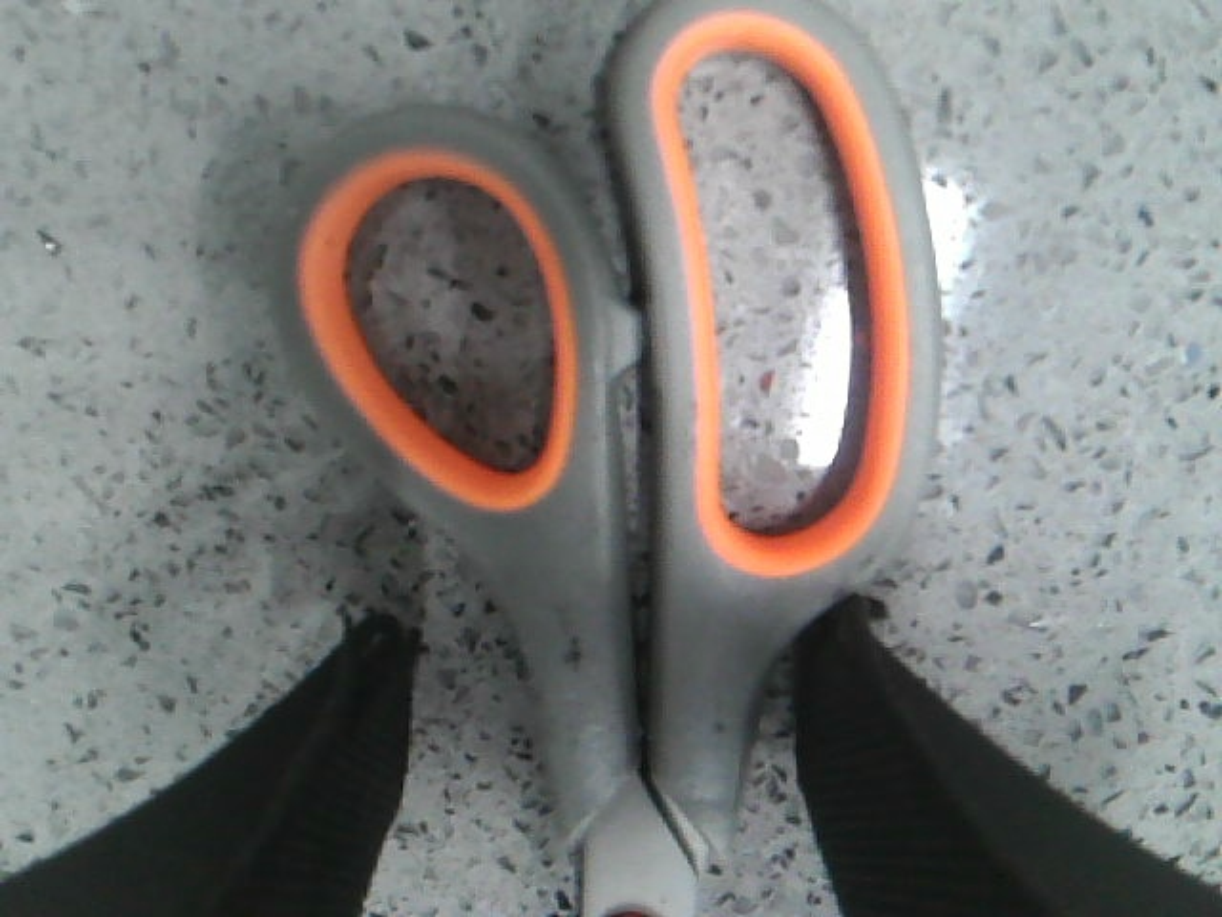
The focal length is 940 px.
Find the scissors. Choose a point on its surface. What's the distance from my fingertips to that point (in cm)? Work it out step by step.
Where the fingertips would meet: pixel (609, 688), depth ~ 11.6 cm
Scissors: pixel (646, 791), depth ~ 11.9 cm
Forward = object depth - fingertip depth = 11.9 - 11.6 = 0.3 cm
Right of the fingertips ~ 0.5 cm
Down from the fingertips ~ 1.4 cm
Straight-line distance = sqrt(forward**2 + right**2 + down**2) = sqrt(0.3**2 + 0.5**2 + 1.4**2) = 1.5 cm
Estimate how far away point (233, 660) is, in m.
0.13
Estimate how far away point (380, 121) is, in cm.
11.1
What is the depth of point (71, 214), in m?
0.12
